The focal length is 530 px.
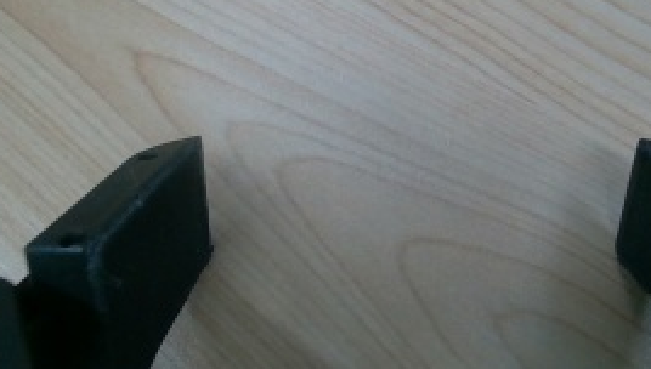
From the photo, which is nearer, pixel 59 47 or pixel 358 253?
pixel 358 253

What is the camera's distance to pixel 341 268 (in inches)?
4.00

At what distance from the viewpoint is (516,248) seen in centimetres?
10.0

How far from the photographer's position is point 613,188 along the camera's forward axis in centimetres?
10.4

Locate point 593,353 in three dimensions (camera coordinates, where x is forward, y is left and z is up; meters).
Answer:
(0.092, -0.047, -0.030)

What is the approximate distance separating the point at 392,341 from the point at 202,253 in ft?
0.126

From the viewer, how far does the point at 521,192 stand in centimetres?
10.5

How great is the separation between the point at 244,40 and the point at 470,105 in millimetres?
55

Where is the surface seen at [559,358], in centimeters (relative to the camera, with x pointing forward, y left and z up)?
(9.2, -4.1, -3.0)

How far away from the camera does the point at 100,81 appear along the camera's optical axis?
0.403 ft

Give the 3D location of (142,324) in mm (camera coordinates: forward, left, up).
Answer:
(73, 24, -18)

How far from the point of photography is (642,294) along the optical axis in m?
0.095

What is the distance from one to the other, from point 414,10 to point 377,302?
0.231ft

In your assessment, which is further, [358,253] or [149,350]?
[358,253]

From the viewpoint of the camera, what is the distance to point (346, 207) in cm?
10.6

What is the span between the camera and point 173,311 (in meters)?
0.081

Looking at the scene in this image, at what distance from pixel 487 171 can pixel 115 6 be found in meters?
0.098

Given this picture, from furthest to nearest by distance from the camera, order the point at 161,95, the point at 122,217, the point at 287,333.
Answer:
the point at 161,95 → the point at 287,333 → the point at 122,217

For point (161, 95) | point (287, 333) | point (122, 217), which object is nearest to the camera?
point (122, 217)

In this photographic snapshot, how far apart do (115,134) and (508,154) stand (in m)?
0.084

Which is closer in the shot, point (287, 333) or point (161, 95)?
point (287, 333)

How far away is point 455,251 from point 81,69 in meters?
0.094

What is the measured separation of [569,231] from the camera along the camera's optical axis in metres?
0.101
